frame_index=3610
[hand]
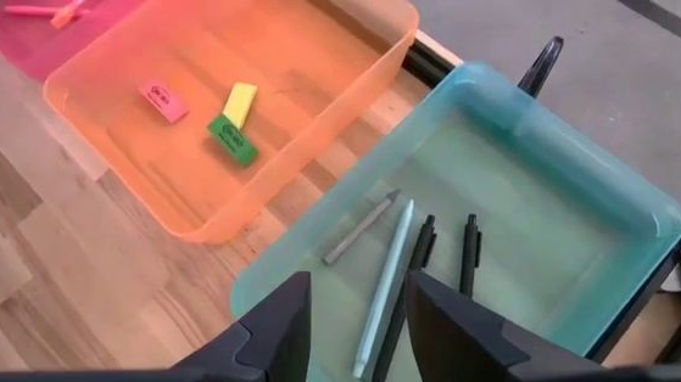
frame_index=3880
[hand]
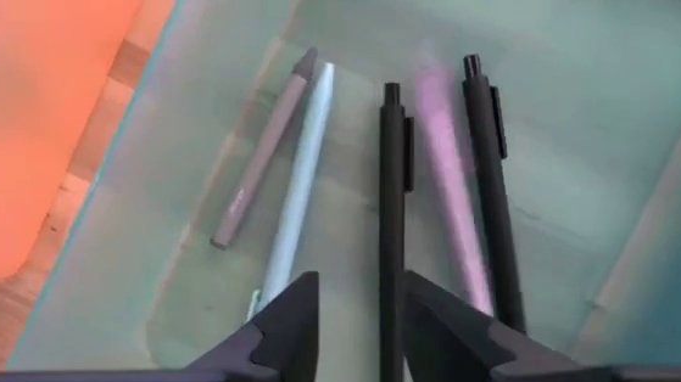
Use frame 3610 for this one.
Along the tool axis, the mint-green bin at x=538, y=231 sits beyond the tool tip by 0.204 metres.
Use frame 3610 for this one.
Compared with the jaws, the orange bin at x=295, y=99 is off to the left.
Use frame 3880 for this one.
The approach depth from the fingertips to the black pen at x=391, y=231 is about 0.051 metres.
